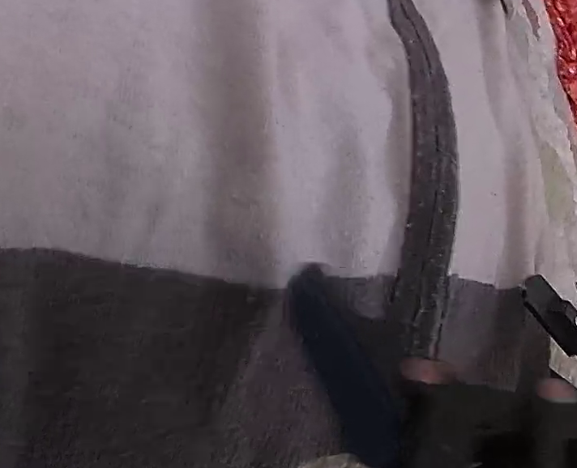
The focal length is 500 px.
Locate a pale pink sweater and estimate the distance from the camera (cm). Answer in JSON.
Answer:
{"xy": [160, 16], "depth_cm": 11.9}

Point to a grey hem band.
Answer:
[113,355]

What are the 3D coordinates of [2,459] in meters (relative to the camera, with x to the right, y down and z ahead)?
(-0.060, 0.056, 0.095)

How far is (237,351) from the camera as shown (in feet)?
0.445

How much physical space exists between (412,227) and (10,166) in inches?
5.60

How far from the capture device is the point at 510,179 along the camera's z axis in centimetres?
28.5

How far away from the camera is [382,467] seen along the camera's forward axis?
72 mm

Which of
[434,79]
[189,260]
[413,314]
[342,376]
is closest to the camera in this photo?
[342,376]

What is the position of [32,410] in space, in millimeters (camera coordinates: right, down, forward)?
(-56, 44, 102)

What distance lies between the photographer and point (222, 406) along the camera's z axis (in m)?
0.137

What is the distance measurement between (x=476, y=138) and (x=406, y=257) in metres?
0.107

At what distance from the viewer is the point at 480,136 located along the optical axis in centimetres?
25.8

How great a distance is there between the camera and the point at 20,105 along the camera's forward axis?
92mm

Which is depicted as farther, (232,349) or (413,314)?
(413,314)

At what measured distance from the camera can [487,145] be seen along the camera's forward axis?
0.265m

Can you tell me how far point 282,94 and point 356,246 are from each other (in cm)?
5.5

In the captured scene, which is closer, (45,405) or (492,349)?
(45,405)

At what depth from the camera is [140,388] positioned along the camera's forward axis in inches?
4.67

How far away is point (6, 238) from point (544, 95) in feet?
1.644
